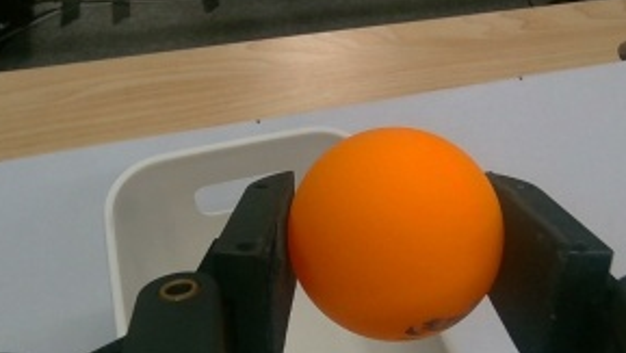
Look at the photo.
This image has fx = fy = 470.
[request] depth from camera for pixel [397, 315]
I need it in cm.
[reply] Maybe 8.0 centimeters.
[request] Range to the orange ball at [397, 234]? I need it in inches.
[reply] Roughly 3.1 inches from the viewpoint.
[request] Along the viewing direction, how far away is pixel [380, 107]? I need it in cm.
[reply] 33.2 centimeters.
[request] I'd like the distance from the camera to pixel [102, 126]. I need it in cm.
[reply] It's roughly 33.1 centimeters from the lens.
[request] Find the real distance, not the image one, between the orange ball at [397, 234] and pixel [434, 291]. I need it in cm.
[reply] Roughly 1.2 centimeters in a straight line.
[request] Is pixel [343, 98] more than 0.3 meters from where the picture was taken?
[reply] yes
